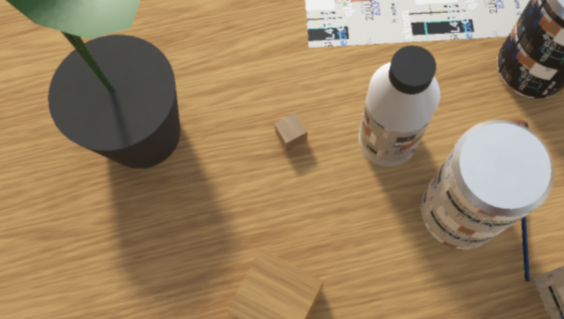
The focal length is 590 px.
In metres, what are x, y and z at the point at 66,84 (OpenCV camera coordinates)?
(-0.162, -0.056, 0.447)

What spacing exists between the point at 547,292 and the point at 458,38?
0.781 ft

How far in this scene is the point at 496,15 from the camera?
0.55m

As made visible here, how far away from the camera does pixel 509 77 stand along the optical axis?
509 millimetres

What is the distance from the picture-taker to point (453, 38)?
0.54m

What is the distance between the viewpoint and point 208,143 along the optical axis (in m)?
0.52

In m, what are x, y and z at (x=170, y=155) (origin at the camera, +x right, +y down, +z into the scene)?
(-0.097, -0.003, 0.517)

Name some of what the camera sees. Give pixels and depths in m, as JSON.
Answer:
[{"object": "can", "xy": [487, 184], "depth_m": 0.370}, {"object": "block", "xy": [276, 298], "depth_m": 0.422}]

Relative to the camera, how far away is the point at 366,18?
55.3 centimetres

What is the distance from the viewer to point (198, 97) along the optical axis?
534 millimetres

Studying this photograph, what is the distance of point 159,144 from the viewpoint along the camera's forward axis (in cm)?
46.5

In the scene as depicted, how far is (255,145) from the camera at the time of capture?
20.34 inches
